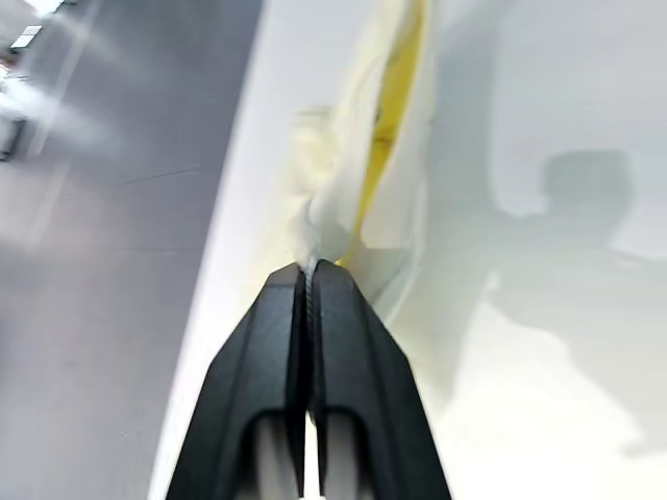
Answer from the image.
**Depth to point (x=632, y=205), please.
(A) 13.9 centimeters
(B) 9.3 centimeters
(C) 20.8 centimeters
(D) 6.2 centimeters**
C

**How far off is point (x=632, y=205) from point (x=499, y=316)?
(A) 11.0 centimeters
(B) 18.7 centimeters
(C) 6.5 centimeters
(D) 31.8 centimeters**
A

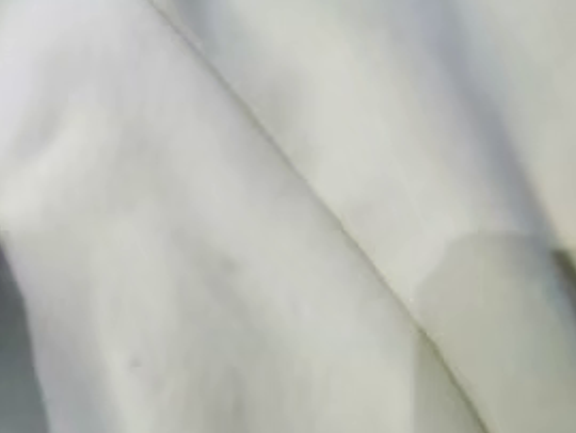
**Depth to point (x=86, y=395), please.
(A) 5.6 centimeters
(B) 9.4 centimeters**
B

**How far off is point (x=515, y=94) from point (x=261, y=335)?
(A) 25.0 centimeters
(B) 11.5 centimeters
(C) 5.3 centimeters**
C

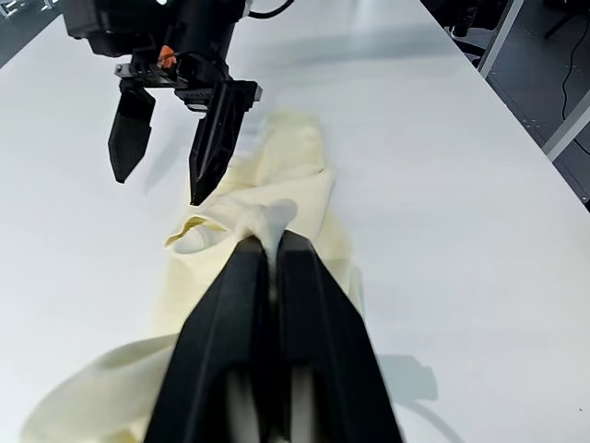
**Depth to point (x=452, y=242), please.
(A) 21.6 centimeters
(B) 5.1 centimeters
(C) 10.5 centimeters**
A

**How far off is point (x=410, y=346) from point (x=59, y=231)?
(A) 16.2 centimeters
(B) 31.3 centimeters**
B

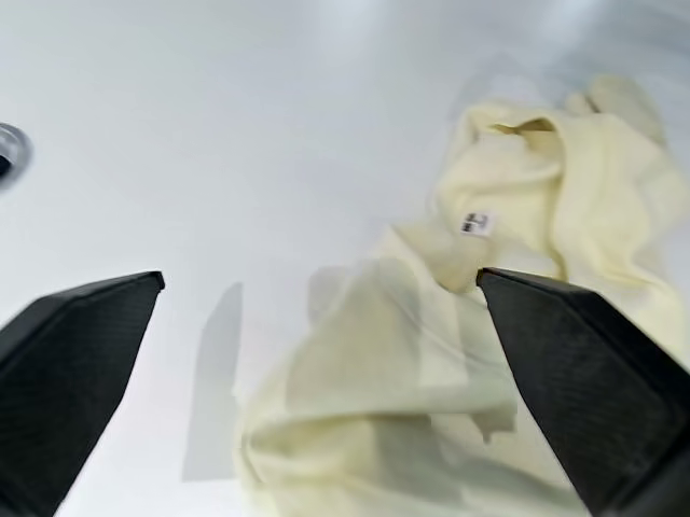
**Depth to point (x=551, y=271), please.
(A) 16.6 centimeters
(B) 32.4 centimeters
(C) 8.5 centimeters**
A

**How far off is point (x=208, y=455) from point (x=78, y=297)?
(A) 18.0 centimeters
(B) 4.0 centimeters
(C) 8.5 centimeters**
C

